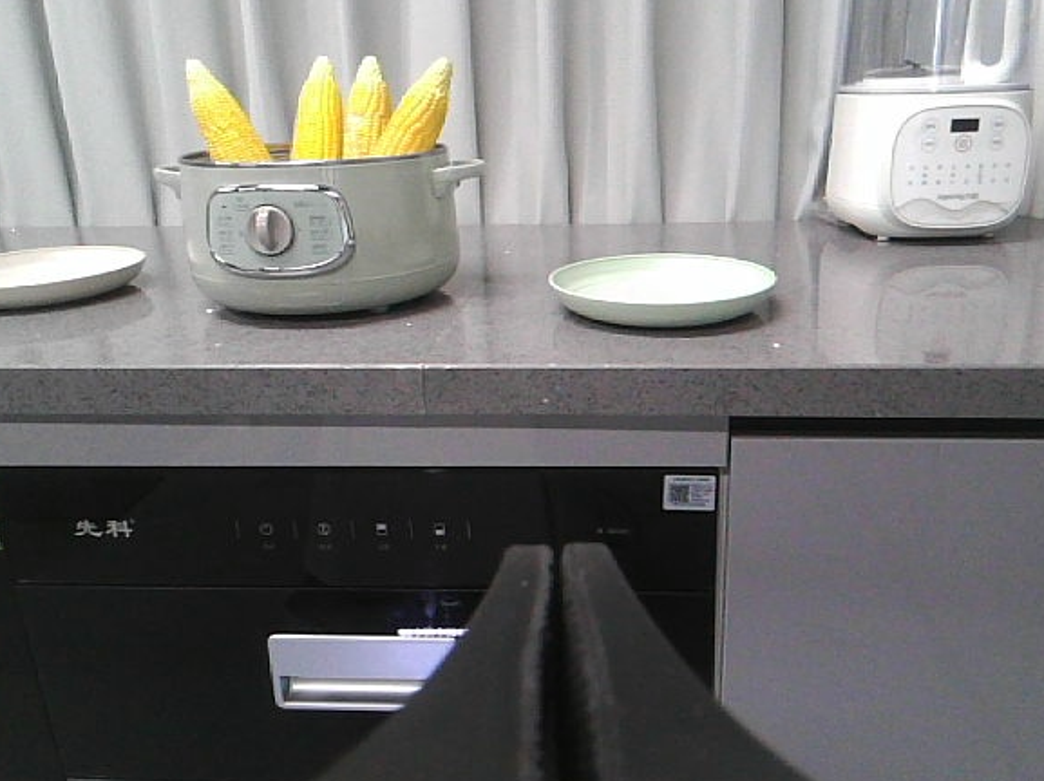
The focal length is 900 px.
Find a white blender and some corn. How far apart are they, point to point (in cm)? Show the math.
White blender: at (930, 118), depth ≈ 97.3 cm
Corn: at (321, 114), depth ≈ 88.7 cm
Gap across the image ≈ 63.4 cm
Depth gap = 97.3 - 88.7 = 8.6 cm
Total distance = sqrt(gap across the image^2 + depth gap^2) = sqrt(63.4^2 + 8.6^2) = 64.0 cm
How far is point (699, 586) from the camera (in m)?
0.722
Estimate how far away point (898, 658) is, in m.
0.726
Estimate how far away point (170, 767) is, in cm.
82.4
